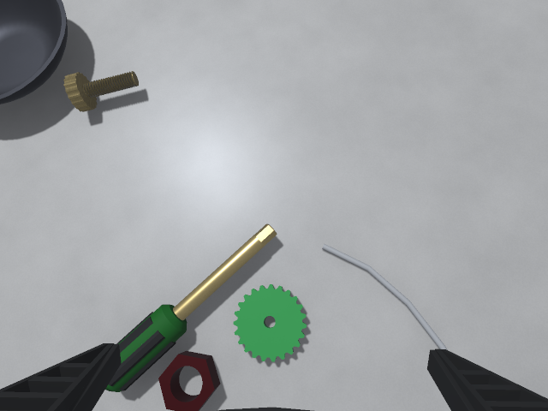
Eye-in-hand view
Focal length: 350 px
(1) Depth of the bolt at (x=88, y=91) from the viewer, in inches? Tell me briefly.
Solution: Maybe 8.9 in.
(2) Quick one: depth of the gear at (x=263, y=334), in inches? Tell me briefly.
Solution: Maybe 7.2 in.
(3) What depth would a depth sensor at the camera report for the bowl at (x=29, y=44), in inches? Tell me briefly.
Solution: 10.0 in.
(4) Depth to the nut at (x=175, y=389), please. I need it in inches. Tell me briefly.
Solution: Somewhere near 7.0 in.
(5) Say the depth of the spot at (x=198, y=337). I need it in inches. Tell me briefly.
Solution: Looks like 7.6 in.
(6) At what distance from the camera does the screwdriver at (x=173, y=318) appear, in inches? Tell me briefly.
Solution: The depth is 7.0 in.
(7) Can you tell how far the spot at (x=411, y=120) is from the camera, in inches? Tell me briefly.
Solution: The spot at (x=411, y=120) sits about 8.6 in away.
